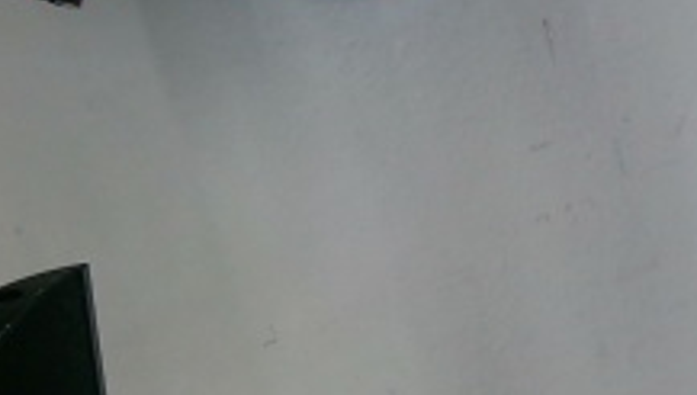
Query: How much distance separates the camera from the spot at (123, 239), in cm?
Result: 27.6
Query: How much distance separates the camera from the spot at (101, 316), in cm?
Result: 27.9
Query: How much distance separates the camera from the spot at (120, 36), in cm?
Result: 26.7
